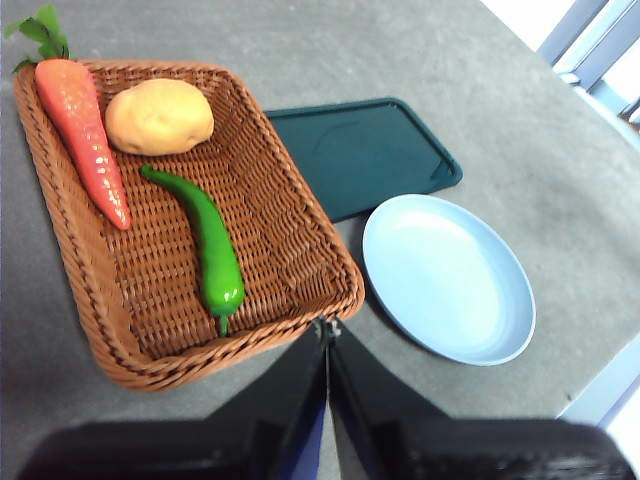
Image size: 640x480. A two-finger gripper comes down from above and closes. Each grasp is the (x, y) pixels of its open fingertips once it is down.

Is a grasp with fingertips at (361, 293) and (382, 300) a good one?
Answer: No

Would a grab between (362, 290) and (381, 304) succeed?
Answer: No

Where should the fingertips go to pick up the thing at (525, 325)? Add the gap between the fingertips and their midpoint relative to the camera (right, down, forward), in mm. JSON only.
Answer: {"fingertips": [[371, 325], [396, 308]], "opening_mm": 36, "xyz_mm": [52, 71, 421]}

